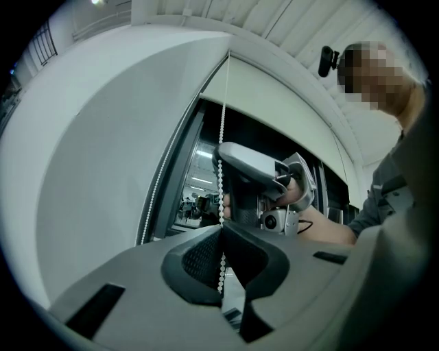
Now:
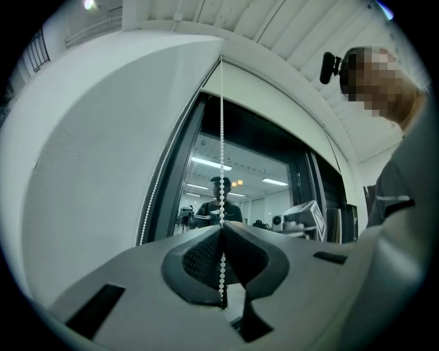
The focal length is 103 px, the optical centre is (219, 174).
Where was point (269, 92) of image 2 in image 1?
[275, 90]
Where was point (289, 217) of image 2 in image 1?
moved
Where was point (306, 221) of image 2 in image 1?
moved
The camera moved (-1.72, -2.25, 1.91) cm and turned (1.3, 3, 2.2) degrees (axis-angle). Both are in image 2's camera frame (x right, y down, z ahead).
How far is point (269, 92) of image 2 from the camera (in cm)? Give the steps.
Same point in image 1: (275, 90)
Lens distortion: too large to triangulate
Depth ≈ 69.0 cm
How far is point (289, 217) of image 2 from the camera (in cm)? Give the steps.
Same point in image 1: it moved, so can't triangulate
Depth ≈ 17.0 cm
